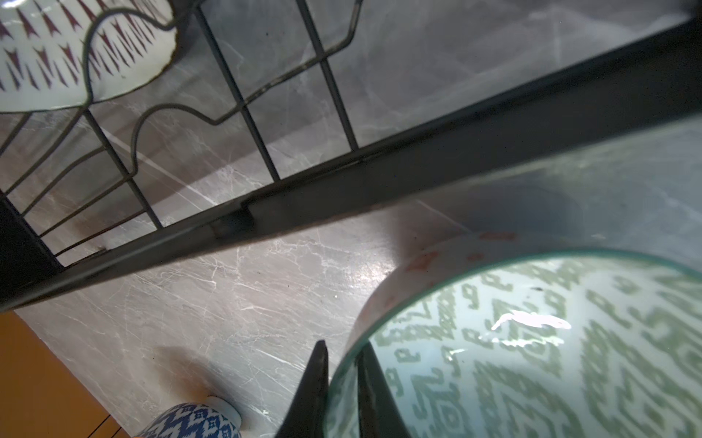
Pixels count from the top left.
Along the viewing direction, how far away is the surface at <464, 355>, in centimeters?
12.6 cm
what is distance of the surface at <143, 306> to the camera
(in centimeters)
23.8 cm
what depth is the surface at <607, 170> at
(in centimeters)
9.1 cm
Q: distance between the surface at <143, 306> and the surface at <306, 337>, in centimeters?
17.5 cm
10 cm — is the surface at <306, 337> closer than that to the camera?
No
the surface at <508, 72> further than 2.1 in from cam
Yes
